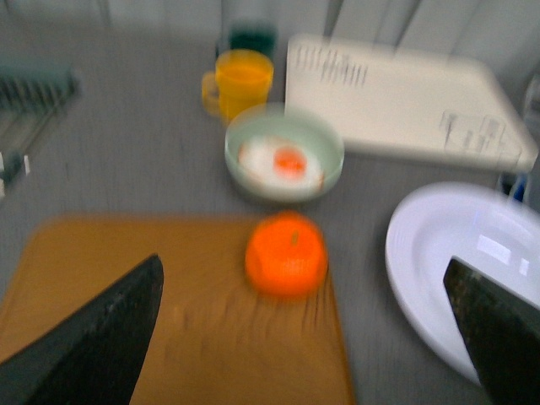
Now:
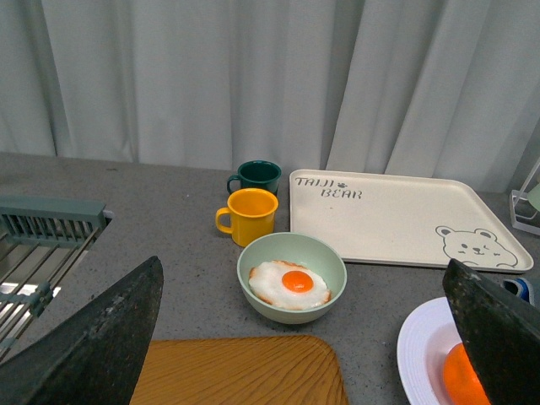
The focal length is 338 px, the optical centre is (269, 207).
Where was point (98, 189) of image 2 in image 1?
[62, 42]
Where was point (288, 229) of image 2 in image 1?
[282, 102]
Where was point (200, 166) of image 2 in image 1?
[183, 22]
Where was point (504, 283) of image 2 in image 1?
[504, 174]
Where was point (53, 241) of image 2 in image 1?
[17, 105]
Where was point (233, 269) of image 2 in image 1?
[221, 142]
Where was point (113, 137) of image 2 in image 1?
out of view
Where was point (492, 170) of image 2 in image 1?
[520, 49]
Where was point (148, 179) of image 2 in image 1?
[121, 34]
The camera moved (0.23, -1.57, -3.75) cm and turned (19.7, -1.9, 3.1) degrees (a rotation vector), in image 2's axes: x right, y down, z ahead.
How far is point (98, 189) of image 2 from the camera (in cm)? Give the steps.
Match in image 1: (62, 42)
Lens distortion: small
With the camera's turn undone = (62, 42) rotated by (-19.7, 1.9, -3.1) degrees = (90, 181)
Shift in x = 90 - 98 = -8 px, too small to triangulate
Depth ≈ 66.1 cm
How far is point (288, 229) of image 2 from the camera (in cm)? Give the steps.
Match in image 1: (282, 102)
Lens distortion: small
With the camera's turn undone = (282, 102) rotated by (-19.7, 1.9, -3.1) degrees = (290, 220)
Shift in y = 220 - 229 = -9 px, too small to triangulate
Depth ≈ 57.8 cm
